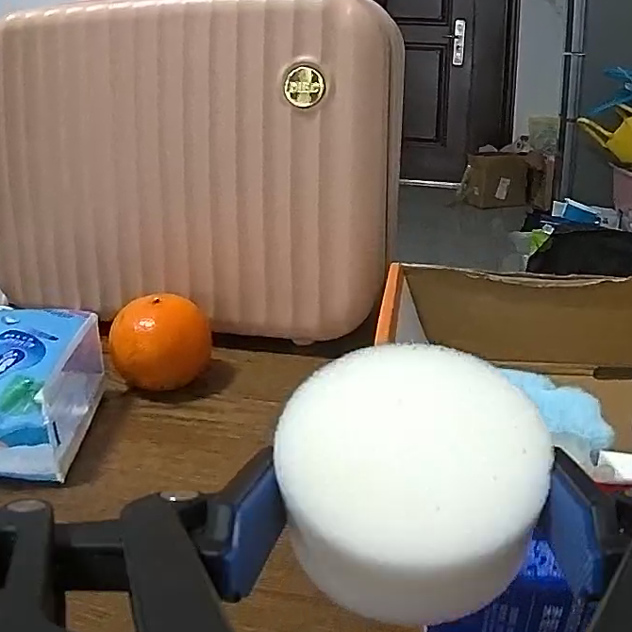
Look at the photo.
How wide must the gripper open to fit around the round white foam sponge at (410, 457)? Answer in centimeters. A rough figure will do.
5 cm
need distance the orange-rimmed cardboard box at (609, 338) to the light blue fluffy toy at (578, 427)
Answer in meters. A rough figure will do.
0.13 m
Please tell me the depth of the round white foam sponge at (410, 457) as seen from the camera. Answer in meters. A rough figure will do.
0.12 m
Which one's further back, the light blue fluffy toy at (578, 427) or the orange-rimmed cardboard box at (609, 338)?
The orange-rimmed cardboard box
